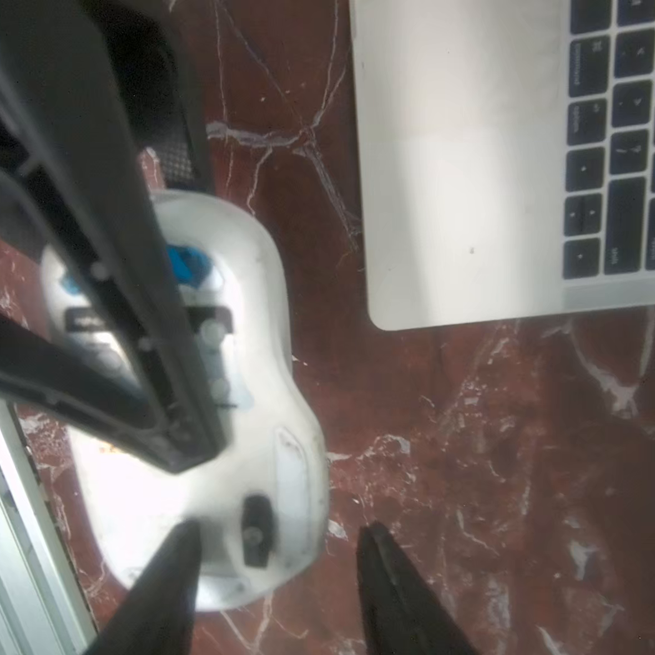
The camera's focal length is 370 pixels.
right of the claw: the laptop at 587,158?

yep

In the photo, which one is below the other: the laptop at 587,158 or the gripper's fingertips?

The gripper's fingertips appear below the laptop at 587,158 in the photo.

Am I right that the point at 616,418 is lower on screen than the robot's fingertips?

Nope.

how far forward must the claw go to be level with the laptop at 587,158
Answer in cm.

Close to 12 cm.

